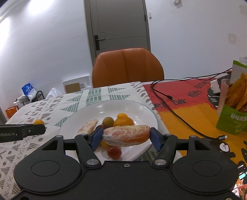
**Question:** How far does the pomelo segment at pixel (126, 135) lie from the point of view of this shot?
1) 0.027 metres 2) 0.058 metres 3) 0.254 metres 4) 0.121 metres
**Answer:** 4)

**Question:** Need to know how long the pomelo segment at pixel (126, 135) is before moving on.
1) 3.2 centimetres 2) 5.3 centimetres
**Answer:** 2)

